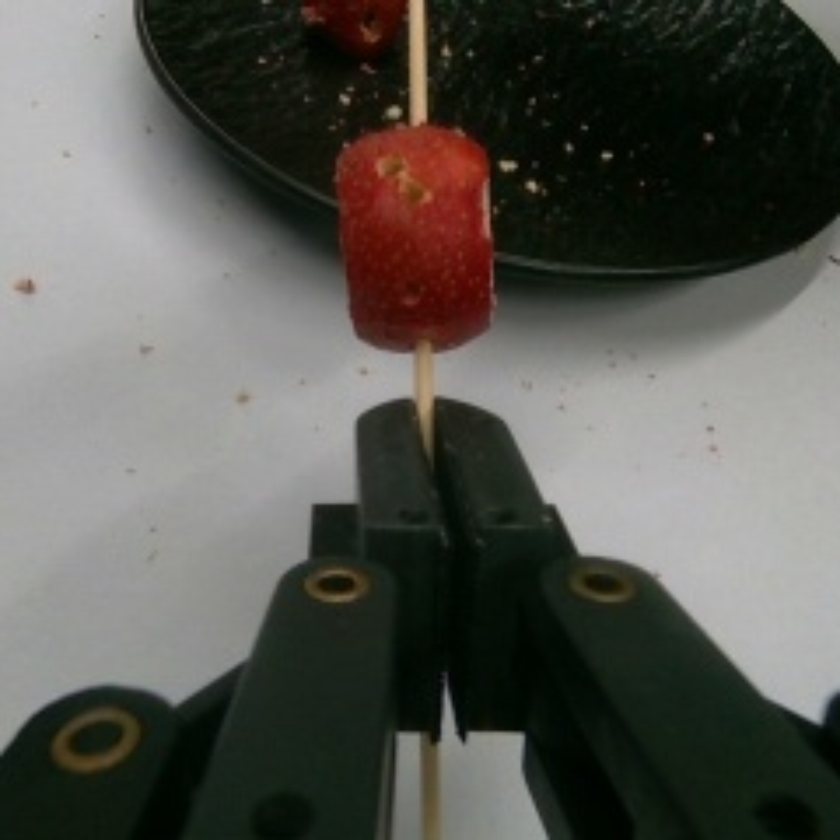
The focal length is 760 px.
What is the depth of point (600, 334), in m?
0.183
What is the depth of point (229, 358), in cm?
16.5
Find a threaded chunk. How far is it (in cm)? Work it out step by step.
Position in the image: (411, 239)
Opposite edges: (410, 127), (419, 340)
Span in the image = sqrt((419 - 410)^2 + (340 - 127)^2) = 213 px
True span ≈ 2.4 cm
Depth = focal length * true span / span in the image = 760 * 2.4 / 213 = 8.6 cm
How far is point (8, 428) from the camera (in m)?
0.148
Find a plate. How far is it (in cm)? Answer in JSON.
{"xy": [656, 120], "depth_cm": 22.3}
